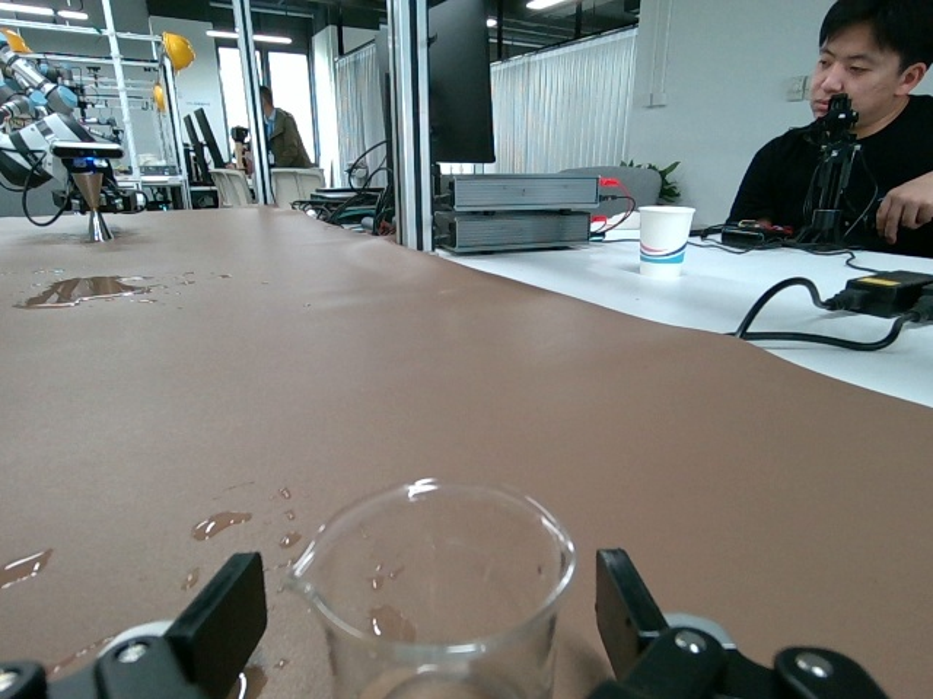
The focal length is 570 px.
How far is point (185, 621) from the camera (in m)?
0.115
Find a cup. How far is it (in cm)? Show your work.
Position in the image: (435, 581)
Edge pixels: (290, 589), (566, 589)
Apparent span = 566 - 290 = 276 px
Physical span ≈ 8.6 cm
Depth = focal length * physical span / apparent span = 570 * 8.6 / 276 = 17.8 cm
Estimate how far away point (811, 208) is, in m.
0.993
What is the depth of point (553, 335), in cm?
44.1
